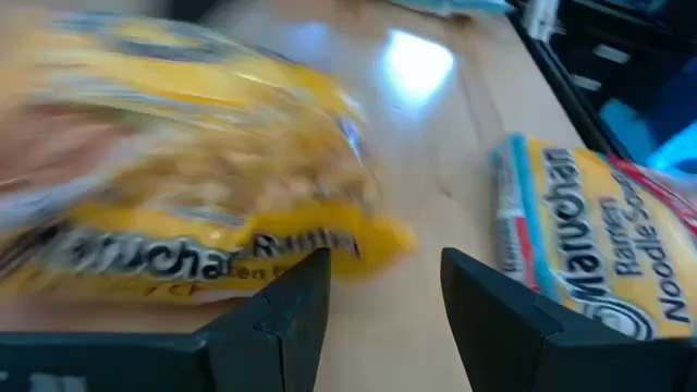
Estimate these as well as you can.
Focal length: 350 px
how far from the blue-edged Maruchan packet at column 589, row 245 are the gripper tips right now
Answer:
The blue-edged Maruchan packet at column 589, row 245 is 9.1 centimeters away.
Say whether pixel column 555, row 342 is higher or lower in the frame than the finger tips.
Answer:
Pixel column 555, row 342 is lower in the frame.
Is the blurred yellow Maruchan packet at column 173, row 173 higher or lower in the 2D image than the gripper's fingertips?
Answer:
The blurred yellow Maruchan packet at column 173, row 173 is higher in the 2D image.
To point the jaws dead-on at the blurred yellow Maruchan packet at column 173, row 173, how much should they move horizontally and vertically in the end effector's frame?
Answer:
Adjust 6.4 centimeters left and 2.7 centimeters up.
